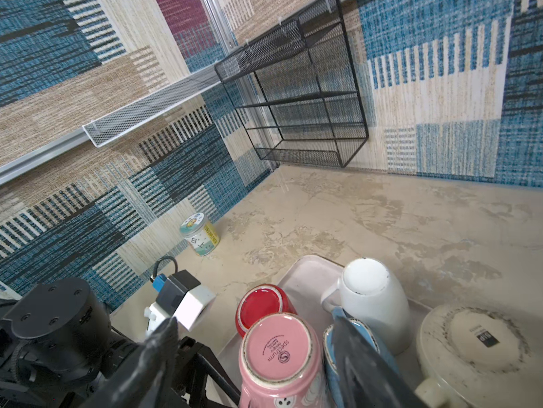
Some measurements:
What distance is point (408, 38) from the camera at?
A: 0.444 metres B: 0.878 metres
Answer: A
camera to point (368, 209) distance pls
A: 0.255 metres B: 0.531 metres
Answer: B
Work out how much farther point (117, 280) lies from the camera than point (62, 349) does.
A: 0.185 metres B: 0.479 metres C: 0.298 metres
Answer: B
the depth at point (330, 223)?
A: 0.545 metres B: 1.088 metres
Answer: A
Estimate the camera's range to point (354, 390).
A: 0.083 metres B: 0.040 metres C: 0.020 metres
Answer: A
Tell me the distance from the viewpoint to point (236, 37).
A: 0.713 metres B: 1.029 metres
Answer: A
